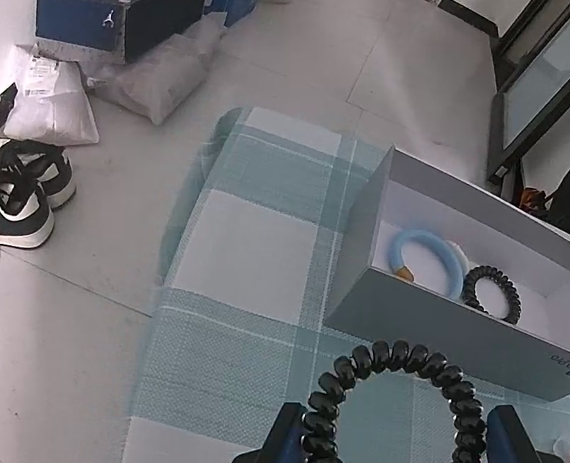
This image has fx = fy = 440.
depth from camera for the surface at (39, 174)
A) 40.0 centimetres B) 66.3 centimetres
-> B)
Depth estimate for the surface at (165, 367), please.
A) 12.1 centimetres B) 20.4 centimetres C) 4.3 centimetres D) 7.2 centimetres
-> B)
Kindly provide the distance between the surface at (513, 167) and the surface at (467, 166).
A) 3.3 centimetres B) 6.7 centimetres C) 14.0 centimetres D) 28.9 centimetres
-> C)
Taking depth into account, what's the distance between the surface at (329, 259) and the surface at (39, 174)?
A) 28.5 centimetres B) 61.6 centimetres C) 19.3 centimetres D) 41.9 centimetres
-> B)
Which is nearer in depth, the surface at (513, 167) or the surface at (507, 126)?
A) the surface at (513, 167) B) the surface at (507, 126)
-> A)
What distance separates the surface at (467, 166) from the camera?
A) 116.5 centimetres B) 196.4 centimetres
-> A)
Is the camera more than 40 centimetres away from the surface at (175, 267)?
A) No B) Yes
-> A)
